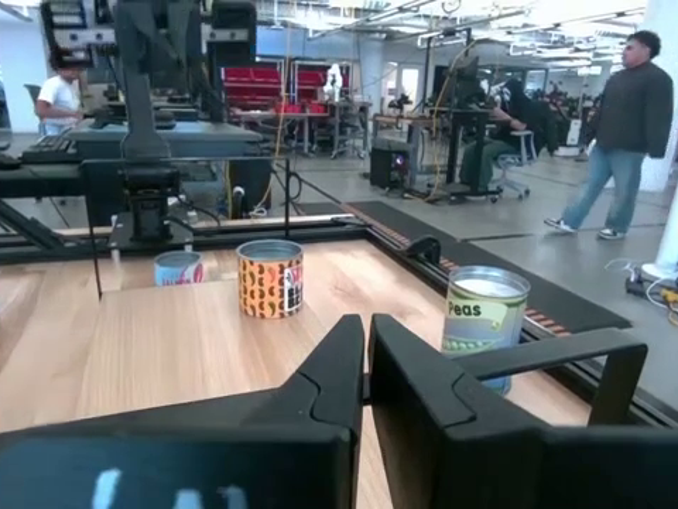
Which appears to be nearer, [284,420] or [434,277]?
[284,420]

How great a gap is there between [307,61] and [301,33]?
13.39 inches

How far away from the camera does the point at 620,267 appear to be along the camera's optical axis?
3.364 meters

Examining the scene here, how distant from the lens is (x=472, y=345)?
0.399m

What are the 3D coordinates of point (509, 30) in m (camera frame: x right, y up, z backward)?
(1.781, 2.352, -4.890)

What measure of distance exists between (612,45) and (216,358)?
19.027 feet

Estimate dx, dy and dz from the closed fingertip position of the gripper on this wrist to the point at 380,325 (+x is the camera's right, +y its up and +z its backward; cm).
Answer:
(0.2, 0.5, 1.3)

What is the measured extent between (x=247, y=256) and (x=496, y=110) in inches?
194.70

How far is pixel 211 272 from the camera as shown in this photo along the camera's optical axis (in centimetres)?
66.9

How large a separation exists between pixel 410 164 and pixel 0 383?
501.4 cm

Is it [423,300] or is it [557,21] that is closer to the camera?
[423,300]

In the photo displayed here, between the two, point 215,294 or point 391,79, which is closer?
point 215,294

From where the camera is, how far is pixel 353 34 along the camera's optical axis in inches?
194.25

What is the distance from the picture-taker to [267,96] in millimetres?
4744

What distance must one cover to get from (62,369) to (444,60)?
17.459 ft

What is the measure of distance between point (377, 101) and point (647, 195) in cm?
306.6

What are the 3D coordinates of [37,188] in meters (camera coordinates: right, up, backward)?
(-0.707, 0.154, -1.044)

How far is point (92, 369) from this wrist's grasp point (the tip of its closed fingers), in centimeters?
36.0

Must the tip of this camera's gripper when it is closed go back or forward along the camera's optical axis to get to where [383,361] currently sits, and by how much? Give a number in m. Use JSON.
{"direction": "back", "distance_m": 0.021}

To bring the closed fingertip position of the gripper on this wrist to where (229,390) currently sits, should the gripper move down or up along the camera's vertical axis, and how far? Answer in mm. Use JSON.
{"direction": "down", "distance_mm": 90}

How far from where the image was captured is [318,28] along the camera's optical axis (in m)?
4.818

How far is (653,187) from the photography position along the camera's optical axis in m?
4.910

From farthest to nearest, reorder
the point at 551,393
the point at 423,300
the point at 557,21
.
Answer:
the point at 557,21 → the point at 423,300 → the point at 551,393

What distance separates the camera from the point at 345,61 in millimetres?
5001

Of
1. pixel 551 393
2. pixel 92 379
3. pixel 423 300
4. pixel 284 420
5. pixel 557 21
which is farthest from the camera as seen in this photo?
pixel 557 21

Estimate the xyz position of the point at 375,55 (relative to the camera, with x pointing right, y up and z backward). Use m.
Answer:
(0.383, 2.155, -5.019)

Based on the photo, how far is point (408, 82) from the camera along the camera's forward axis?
509.9cm
